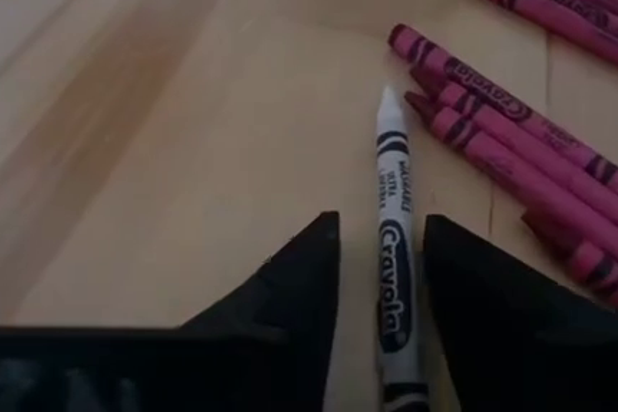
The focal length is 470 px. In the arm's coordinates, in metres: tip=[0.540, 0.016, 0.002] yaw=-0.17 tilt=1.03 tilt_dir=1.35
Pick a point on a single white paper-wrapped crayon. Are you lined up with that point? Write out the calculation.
Single white paper-wrapped crayon: at (392, 237)
Going straight down, the gripper lands at: (386, 239)
Offset right in the image ≈ 0.000 m
Offset up in the image ≈ -0.001 m
Image right, in the arm's axes = (cos(yaw), sin(yaw)) = (cos(-0.17), sin(-0.17)) = (0.986, -0.169)
Image up, in the arm's axes = (-sin(yaw), cos(yaw)) = (0.169, 0.986)
Move = offset right · image right + offset up · image up = 0.000 · (0.986, -0.169) + (-0.001) · (0.169, 0.986) = (0.000, -0.001) m
New position = tip + move = (0.540, 0.016) + (0.000, -0.001) = (0.540, 0.015) m
Distance to move = √(0.000² + (-0.001)²) = 0.001 m
Lined up (within 0.02 m)? 0.001 < 0.02, so yes
